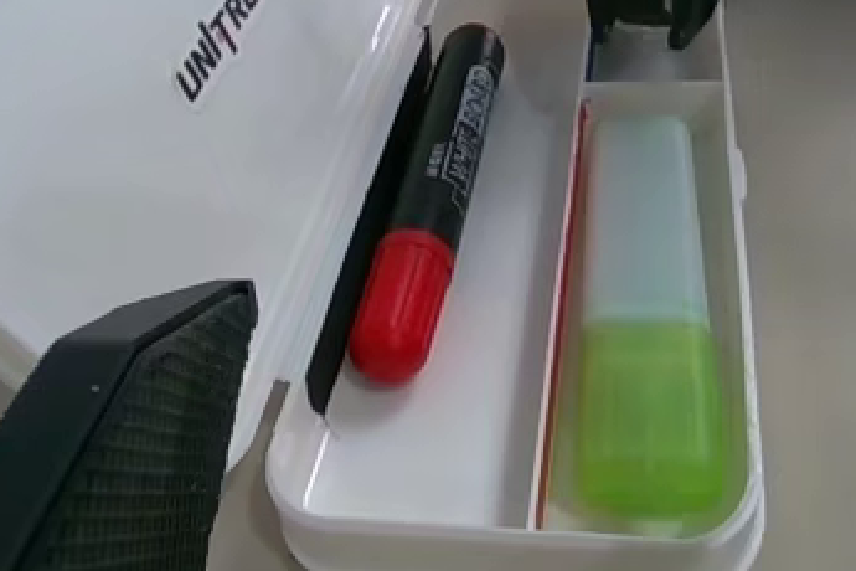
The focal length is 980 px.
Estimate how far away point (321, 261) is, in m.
0.214
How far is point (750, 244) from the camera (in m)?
0.232
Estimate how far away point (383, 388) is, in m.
0.210
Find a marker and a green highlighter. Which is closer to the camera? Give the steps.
Marker: pixel (415, 254), depth ≈ 21.5 cm
Green highlighter: pixel (653, 463), depth ≈ 17.6 cm
Compare the depths: 17.6 < 21.5
Closer to the camera: green highlighter
